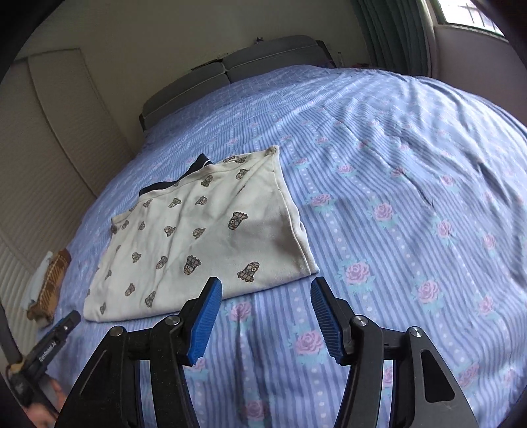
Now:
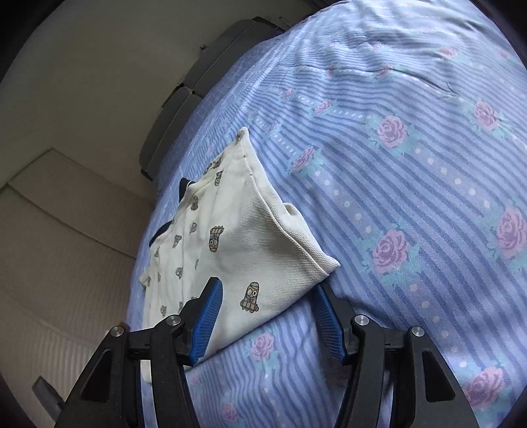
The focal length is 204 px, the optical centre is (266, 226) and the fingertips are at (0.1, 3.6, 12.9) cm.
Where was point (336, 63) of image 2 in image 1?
[369, 141]
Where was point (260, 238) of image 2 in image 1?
[274, 235]
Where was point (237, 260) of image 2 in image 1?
[248, 243]
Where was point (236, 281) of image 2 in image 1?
[240, 257]
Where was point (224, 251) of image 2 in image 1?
[241, 232]
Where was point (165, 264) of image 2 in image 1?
[154, 217]
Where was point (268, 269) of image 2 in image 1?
[270, 256]
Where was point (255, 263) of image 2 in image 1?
[262, 249]
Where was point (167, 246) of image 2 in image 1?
[161, 202]
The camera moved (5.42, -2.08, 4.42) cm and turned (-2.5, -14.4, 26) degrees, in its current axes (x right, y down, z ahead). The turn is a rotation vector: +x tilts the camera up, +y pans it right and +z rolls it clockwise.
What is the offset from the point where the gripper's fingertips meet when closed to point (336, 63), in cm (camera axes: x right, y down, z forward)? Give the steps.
Match in image 1: (369, 141)
Lens distortion: too large to triangulate
Depth ≈ 15.1 cm
Right of the camera ≈ 7.3 cm
Down from the camera ≈ -16.9 cm
Offset = (right, down, depth) − fingertips = (7.3, -16.9, 15.1) − (0.1, 3.6, 12.9) = (7.2, -20.5, 2.2) cm
Between the fingers? no
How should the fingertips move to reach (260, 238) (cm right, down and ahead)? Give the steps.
Match in image 1: (274, 235)
Lens distortion: small
Without the rotation = (274, 235) rotated by (2.5, 14.4, -26) degrees = (326, 210)
Disparity in x = 326 − 260 = 66 px
Pixels from centre = 326 − 266 = 60 px
Depth = (focal length × move right − pixels from centre × move ahead) / disparity = (204 × 5.42 − 60 × 4.42) / 66 = (1105.68 − 265.2) / 66 = 840.48 / 66 = 12.7 cm
Right of the camera = (x − centre x) × depth / focal length = (260 − 266) × 12.7 / 204 = -0.4 cm
Down from the camera = (y − centre y) × depth / focal length = (238 − 226) × 12.7 / 204 = 0.7 cm
Offset = (right, down, depth) − fingertips = (-0.4, 0.7, 12.7) − (0.1, 3.6, 12.9) = (-0.5, -2.9, -0.2) cm
Between the fingers? no
